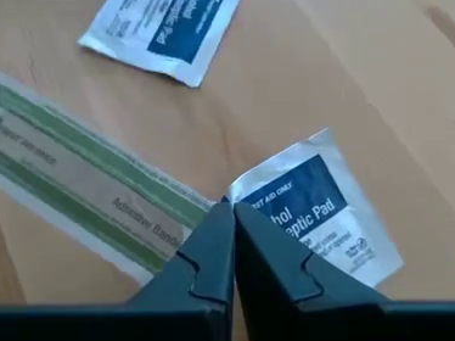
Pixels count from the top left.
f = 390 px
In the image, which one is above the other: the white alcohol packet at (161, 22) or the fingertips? In the image, the white alcohol packet at (161, 22) is above the fingertips.
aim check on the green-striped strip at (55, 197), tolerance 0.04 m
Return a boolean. False
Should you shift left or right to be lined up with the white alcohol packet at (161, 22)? The side of the gripper that the white alcohol packet at (161, 22) is on is the left.
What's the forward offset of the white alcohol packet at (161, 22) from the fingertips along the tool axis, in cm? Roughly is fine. Looking down the gripper's axis, the fingertips are behind the white alcohol packet at (161, 22) by 7 cm.
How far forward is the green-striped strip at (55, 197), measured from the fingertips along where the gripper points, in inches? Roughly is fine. The fingertips would come level with the green-striped strip at (55, 197) after a forward move of 1 in.
